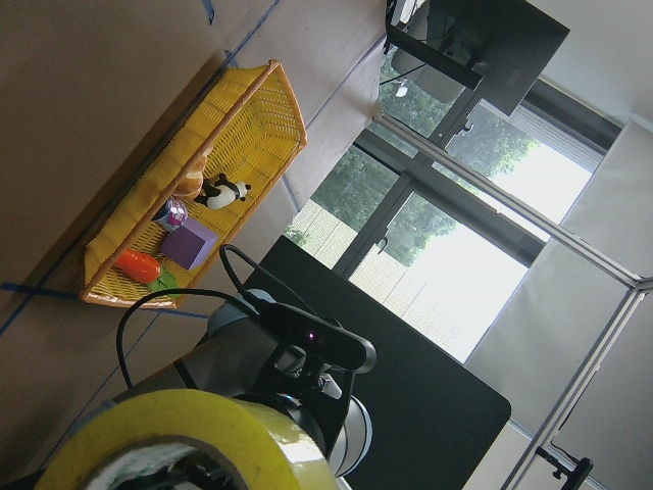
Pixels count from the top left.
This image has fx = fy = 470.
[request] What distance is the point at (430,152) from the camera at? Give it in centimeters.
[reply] 140.4cm.
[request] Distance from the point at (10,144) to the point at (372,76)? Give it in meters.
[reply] 0.979m.
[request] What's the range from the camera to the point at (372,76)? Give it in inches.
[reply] 49.1in.
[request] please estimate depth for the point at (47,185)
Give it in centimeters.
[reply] 50.6cm.
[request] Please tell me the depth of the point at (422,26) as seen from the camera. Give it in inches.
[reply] 54.4in.
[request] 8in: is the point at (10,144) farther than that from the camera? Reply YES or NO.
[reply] YES.
